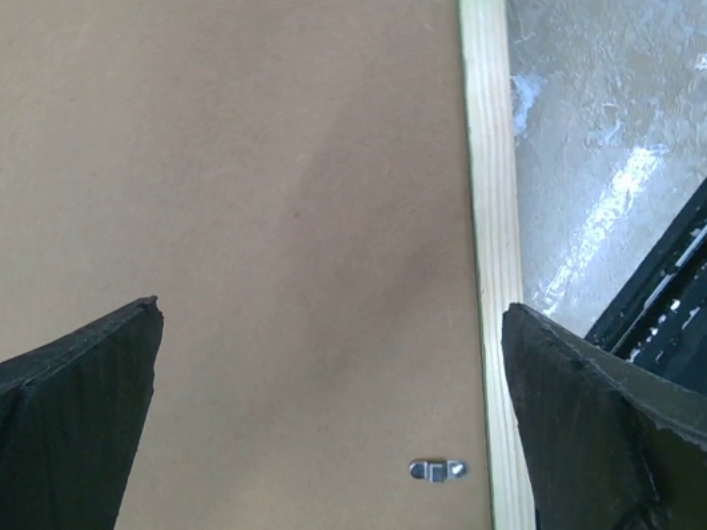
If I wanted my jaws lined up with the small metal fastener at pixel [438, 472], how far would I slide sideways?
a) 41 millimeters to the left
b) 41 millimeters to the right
b
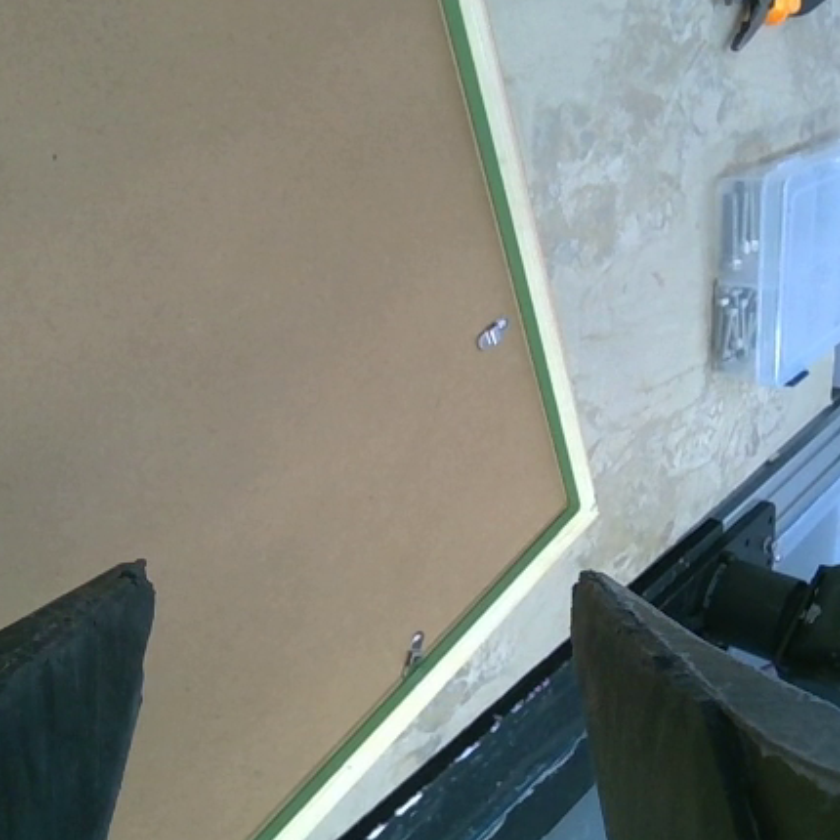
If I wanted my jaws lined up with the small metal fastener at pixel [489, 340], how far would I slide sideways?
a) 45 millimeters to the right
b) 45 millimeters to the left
a
